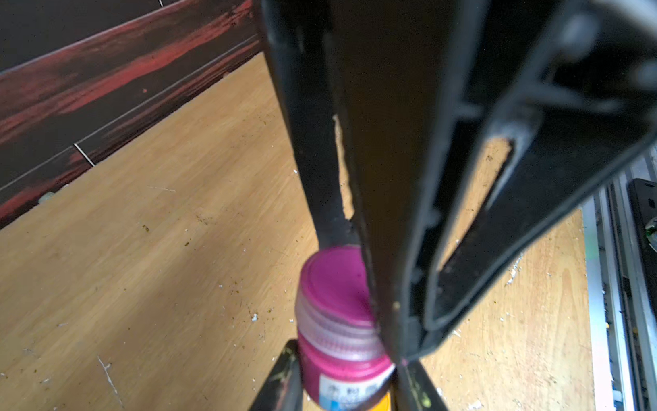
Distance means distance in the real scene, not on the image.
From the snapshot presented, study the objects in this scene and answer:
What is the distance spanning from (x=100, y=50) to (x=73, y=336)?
36.6cm

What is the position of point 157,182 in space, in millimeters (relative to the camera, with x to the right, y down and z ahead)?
(-257, -33, 420)

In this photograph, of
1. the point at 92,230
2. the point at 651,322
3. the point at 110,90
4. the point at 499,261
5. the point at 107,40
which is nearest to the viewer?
the point at 499,261

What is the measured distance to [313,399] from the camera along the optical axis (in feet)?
0.25

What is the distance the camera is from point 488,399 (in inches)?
9.31

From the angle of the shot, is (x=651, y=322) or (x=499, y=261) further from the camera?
(x=651, y=322)

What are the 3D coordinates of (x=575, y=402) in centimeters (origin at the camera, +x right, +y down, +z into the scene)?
(21.7, 16.1, 23.1)

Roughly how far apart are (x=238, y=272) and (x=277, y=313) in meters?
0.07

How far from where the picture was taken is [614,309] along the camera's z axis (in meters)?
0.28

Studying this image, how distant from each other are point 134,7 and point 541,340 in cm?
67.4

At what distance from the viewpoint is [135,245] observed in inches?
13.92

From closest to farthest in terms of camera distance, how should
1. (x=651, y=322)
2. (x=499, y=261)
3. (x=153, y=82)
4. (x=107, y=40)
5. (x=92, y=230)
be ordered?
(x=499, y=261)
(x=651, y=322)
(x=92, y=230)
(x=107, y=40)
(x=153, y=82)

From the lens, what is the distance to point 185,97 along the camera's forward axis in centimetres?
55.2

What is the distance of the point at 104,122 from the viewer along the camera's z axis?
0.45m

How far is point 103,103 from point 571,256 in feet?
2.25

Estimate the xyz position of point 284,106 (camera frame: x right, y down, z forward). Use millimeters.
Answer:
(-12, -25, 73)

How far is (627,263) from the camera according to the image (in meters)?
0.30

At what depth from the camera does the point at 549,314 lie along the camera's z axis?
27.4 cm

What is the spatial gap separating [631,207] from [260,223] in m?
0.49

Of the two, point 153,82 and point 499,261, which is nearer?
point 499,261

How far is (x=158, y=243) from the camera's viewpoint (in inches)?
13.92

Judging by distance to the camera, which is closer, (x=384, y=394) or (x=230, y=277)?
(x=384, y=394)

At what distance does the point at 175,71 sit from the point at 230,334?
0.47 meters
